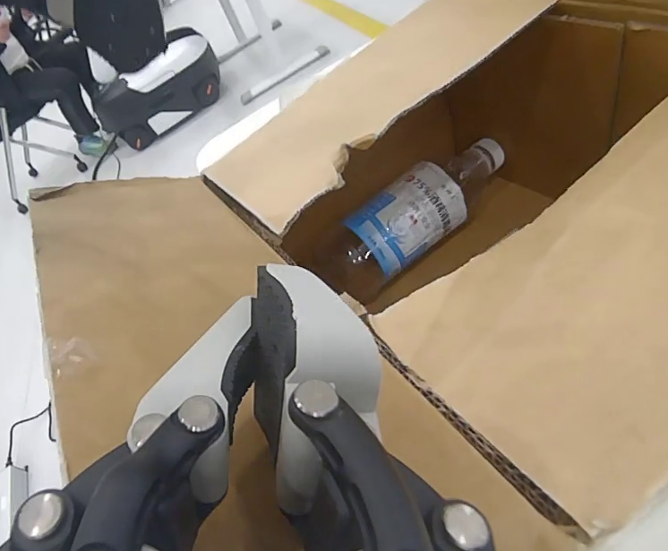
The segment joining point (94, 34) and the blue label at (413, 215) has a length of 26.7 centimeters.
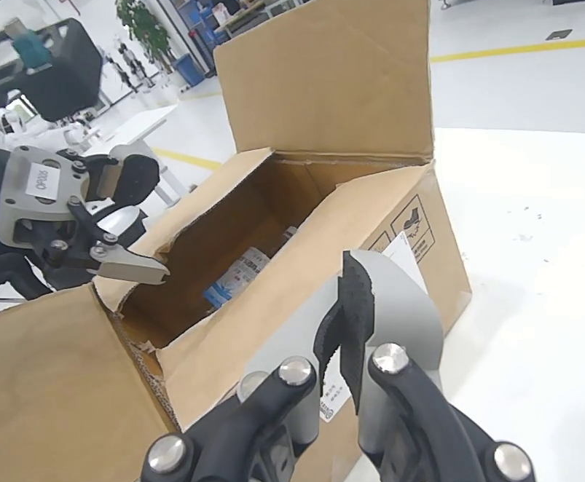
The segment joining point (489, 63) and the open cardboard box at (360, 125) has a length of 228.3 centimeters.
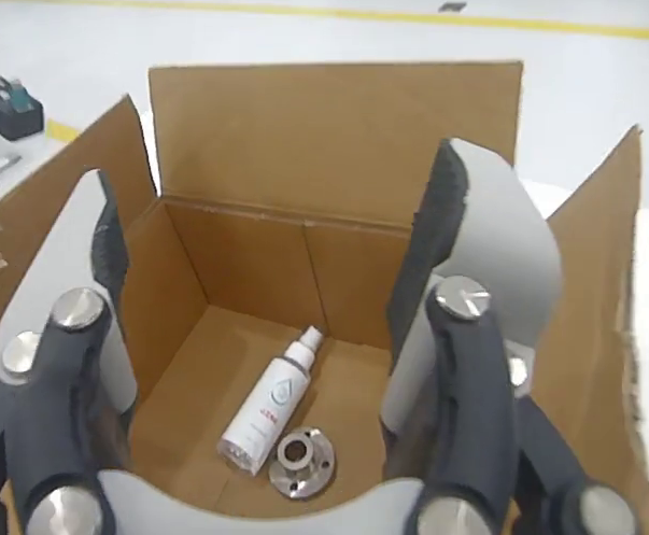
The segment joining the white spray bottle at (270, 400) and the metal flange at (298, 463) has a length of 5.3 centimeters.
